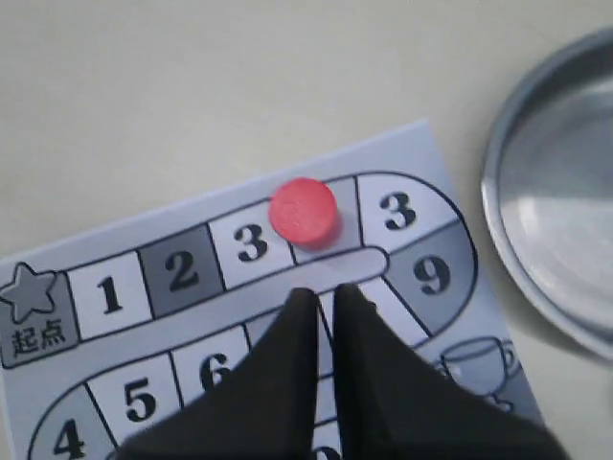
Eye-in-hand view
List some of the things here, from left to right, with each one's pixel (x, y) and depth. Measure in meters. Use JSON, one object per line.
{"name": "red round token", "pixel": [304, 211], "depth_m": 0.230}
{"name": "silver metal plate", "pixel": [547, 184], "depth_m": 0.272}

